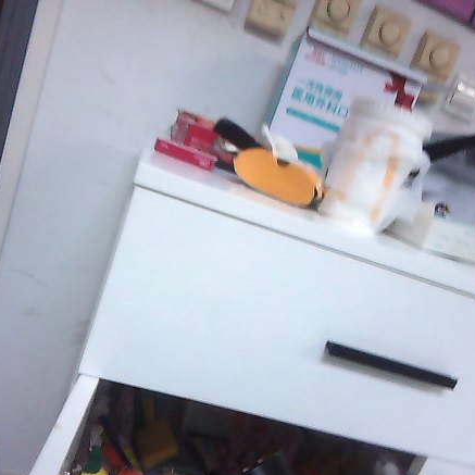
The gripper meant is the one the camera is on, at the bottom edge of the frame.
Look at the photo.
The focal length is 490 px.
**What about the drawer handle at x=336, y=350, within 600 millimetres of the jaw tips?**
yes

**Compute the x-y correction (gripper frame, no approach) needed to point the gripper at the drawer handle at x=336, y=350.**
112 millimetres to the right, then 232 millimetres down

